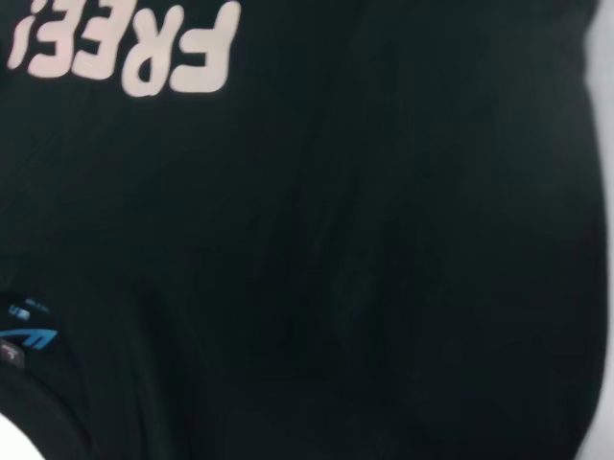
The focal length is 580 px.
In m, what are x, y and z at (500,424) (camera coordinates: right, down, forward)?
(0.063, 0.065, 0.199)

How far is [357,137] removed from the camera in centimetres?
24.3

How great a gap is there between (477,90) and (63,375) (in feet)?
0.784

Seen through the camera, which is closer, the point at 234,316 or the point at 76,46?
the point at 234,316

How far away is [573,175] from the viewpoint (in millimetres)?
201

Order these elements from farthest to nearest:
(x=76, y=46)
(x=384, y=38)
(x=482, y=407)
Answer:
(x=76, y=46) → (x=384, y=38) → (x=482, y=407)

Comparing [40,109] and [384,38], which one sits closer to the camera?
[384,38]

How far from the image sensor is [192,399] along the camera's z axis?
25.9cm

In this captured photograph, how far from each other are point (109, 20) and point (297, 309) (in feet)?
0.681

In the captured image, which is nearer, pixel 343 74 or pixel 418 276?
pixel 418 276

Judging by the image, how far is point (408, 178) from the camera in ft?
0.751

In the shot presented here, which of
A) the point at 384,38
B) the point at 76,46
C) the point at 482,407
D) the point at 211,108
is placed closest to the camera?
the point at 482,407

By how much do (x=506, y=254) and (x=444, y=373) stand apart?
4.8 cm

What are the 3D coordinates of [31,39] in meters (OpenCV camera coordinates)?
(-0.175, -0.120, 0.364)

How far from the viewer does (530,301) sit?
7.89 inches

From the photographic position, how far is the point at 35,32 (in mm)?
364

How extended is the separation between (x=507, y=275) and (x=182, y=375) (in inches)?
5.83

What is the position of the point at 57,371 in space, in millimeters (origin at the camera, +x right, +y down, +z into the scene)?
(-130, 71, 300)

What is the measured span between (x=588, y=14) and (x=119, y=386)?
25.2 centimetres

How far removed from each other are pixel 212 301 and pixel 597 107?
0.173 meters

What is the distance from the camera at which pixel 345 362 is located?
230mm

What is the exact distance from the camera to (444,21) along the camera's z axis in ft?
0.766

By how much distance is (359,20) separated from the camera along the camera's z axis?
254mm
